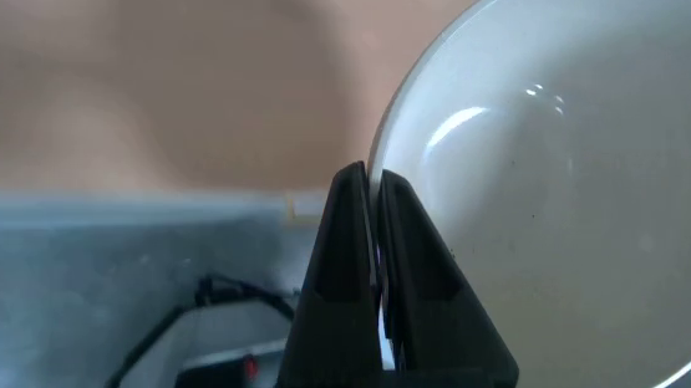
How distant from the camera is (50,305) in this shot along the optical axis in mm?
759

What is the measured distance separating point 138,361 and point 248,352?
0.21 metres

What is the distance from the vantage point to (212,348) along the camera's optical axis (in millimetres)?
801

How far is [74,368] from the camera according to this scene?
0.78 metres

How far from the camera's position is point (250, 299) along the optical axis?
2.940ft

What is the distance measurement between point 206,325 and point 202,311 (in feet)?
0.10

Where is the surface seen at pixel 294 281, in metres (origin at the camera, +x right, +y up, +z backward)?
(-0.129, -0.221, -1.018)

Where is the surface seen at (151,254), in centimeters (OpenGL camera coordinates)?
(-41.4, -12.9, -85.4)

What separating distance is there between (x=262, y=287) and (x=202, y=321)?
0.594ft

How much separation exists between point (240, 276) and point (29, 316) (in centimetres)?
40.7

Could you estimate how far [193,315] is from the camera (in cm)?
82.0

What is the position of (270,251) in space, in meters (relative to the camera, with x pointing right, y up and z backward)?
(-0.183, -0.142, -0.988)

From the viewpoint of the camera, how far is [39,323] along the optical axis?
0.75 m

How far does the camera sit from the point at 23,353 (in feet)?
2.41

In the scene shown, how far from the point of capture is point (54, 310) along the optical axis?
763mm

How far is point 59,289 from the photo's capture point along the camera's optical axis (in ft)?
2.51
